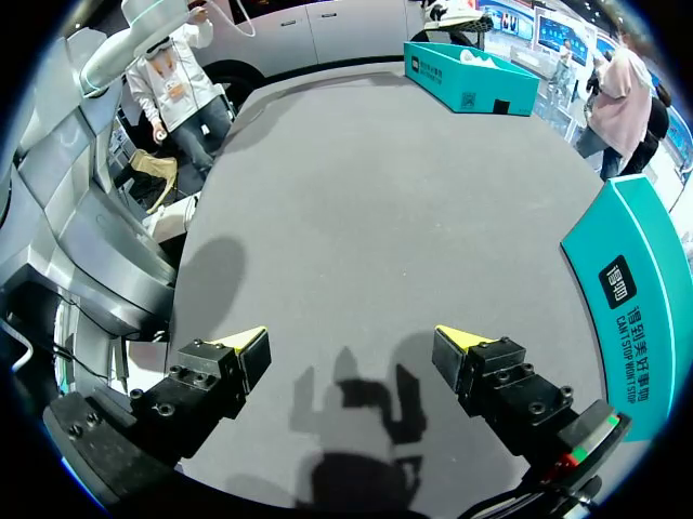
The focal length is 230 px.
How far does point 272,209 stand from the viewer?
351 millimetres

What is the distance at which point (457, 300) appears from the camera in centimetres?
23.6

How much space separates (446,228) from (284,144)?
1.256 ft

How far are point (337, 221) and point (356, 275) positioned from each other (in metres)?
0.088

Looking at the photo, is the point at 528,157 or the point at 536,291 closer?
the point at 536,291

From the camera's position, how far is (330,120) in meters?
0.486

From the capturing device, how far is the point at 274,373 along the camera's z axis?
0.220 m

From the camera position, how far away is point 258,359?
0.317 feet

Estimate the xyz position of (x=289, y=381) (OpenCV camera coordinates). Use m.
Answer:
(-0.064, 0.143, 0.214)

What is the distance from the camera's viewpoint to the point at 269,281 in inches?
11.13

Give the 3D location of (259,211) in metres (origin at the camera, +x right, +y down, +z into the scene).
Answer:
(-0.147, -0.063, 0.355)

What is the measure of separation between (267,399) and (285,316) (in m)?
0.103

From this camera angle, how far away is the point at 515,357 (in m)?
0.063

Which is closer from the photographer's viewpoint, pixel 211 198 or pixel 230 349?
pixel 230 349

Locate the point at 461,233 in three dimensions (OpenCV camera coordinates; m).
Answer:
(0.151, -0.023, 0.279)

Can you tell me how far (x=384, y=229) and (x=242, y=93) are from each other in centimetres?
256.4

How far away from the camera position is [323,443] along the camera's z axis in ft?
0.564

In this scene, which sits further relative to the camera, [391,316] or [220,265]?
[220,265]

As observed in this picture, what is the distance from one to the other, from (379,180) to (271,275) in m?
0.218

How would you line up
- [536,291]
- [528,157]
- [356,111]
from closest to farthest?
[536,291]
[528,157]
[356,111]

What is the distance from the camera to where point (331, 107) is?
20.91 inches

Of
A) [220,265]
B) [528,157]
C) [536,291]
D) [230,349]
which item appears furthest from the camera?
[528,157]

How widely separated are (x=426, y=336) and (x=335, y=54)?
2741 mm
